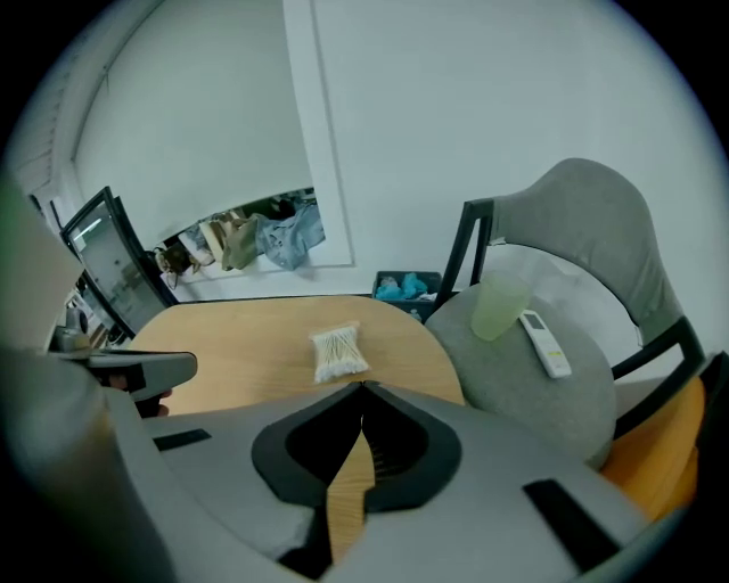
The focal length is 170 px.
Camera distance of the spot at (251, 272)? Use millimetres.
849mm or so.
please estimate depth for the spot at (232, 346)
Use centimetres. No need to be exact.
The depth is 29cm.
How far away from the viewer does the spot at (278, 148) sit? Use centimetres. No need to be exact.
62cm or so.
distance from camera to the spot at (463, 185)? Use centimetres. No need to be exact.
Looks like 53cm.
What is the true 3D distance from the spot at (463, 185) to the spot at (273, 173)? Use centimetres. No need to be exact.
My estimate is 85cm.
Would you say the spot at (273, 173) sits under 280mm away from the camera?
No.
